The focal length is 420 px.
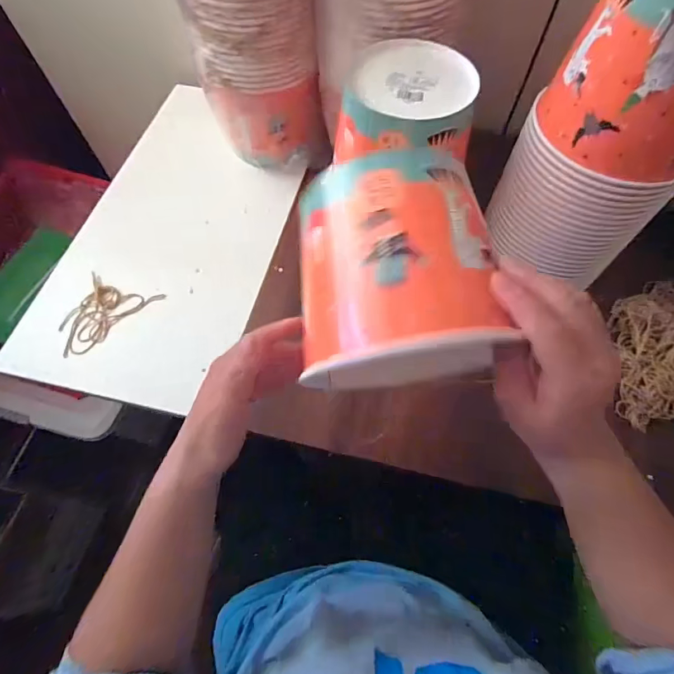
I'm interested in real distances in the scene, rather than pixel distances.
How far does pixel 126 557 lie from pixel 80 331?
0.33 m

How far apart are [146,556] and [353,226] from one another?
27.7 centimetres

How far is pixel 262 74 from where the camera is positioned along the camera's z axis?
1.748ft

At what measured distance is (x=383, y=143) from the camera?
404 mm

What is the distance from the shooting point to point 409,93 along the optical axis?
16.37 inches

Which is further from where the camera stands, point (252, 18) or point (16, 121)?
point (16, 121)

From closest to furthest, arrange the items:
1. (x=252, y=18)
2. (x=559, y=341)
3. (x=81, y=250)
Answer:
(x=559, y=341) → (x=252, y=18) → (x=81, y=250)

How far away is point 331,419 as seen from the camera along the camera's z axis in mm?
497

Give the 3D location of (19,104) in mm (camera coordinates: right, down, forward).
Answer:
(-749, -549, 993)

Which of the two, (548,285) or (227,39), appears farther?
(227,39)

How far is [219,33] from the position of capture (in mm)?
494

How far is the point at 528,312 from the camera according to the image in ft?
0.80

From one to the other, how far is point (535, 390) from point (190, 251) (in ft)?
1.63

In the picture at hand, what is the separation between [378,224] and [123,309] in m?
0.42

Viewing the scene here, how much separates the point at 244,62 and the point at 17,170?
836 millimetres

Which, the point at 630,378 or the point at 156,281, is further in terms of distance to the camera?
the point at 156,281

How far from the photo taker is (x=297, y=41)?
504 millimetres

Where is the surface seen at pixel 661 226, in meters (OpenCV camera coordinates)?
(0.488, -0.166, 0.632)

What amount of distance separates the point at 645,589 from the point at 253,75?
65.6cm

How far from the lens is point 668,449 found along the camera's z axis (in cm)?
47.2

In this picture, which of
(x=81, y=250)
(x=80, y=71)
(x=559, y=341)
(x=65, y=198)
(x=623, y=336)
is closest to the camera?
(x=559, y=341)

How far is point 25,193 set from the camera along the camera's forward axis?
1.04 meters

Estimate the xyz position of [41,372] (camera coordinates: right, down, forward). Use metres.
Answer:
(-0.355, 0.043, 0.504)
